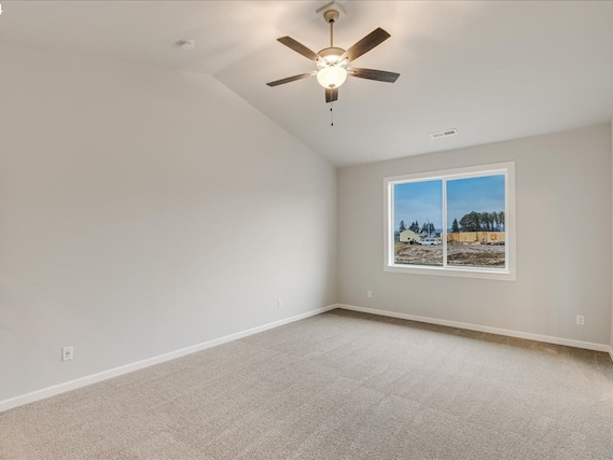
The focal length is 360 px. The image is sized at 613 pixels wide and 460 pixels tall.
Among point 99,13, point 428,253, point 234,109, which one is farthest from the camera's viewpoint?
point 428,253

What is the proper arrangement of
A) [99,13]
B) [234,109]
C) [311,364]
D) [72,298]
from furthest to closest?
[234,109] → [311,364] → [72,298] → [99,13]

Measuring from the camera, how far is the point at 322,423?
8.79 ft

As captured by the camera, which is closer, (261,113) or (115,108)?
(115,108)

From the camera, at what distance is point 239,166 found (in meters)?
4.80

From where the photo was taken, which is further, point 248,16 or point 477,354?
point 477,354

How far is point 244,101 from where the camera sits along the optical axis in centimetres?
482

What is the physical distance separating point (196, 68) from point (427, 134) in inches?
121

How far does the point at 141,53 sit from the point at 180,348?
3.16m

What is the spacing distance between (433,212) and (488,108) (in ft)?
6.34

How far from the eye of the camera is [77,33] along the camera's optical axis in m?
2.91

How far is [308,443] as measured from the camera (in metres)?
2.44

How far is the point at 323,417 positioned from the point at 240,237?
2.63 m

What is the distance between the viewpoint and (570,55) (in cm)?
322

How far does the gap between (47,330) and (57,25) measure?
252cm

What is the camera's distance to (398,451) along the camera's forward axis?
7.72ft

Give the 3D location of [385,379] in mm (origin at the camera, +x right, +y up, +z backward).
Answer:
(752, -1437, -3466)

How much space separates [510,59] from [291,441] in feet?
12.2

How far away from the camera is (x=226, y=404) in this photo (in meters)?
2.96

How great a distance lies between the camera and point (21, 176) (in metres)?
2.96

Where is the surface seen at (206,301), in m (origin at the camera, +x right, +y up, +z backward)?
(-1.23, -0.87, -4.38)

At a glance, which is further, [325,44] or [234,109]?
[234,109]

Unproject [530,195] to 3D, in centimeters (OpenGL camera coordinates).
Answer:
(287, 44, -468)
